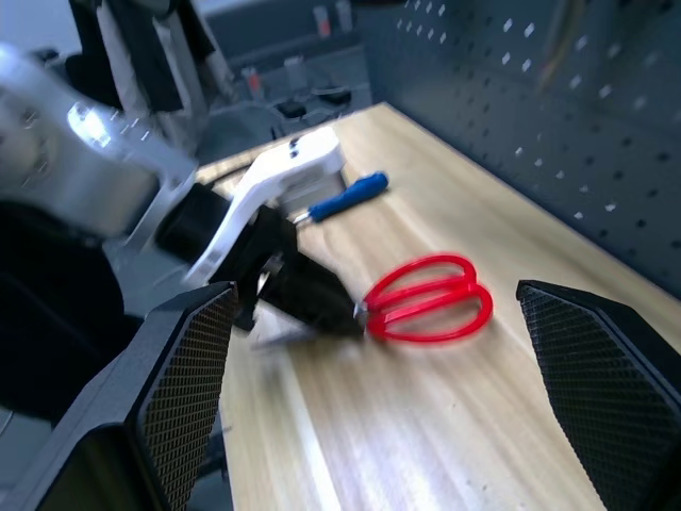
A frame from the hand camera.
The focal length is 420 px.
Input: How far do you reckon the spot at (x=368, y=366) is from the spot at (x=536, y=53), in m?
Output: 0.249 m.
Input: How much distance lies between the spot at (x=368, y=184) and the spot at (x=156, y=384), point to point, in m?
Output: 0.371 m.
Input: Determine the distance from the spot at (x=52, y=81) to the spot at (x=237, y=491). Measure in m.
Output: 0.229 m.
